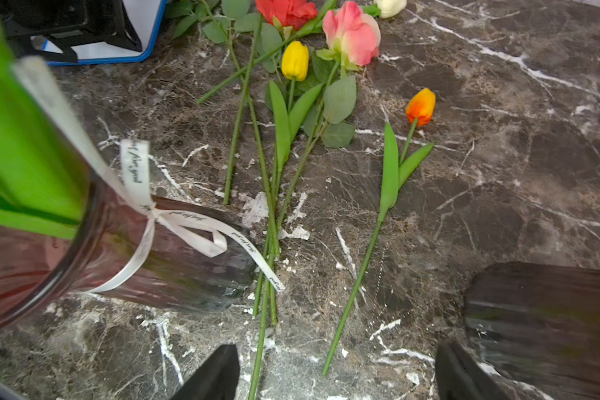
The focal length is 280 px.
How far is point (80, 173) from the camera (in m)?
0.12
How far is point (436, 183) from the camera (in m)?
0.34
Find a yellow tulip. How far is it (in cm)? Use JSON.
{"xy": [298, 55], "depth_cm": 36.2}
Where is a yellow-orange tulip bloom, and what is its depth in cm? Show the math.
Pixel: (420, 106)
Edge pixels: (416, 118), (429, 89)
Size in the image = sqrt((429 - 416)^2 + (118 - 89)^2) = 32 px
True size ≈ 3.8 cm
Depth = focal length * true size / size in the image = 280 * 3.8 / 32 = 33.2 cm
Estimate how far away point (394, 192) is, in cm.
32.1
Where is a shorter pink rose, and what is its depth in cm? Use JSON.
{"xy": [352, 31], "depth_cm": 35.3}
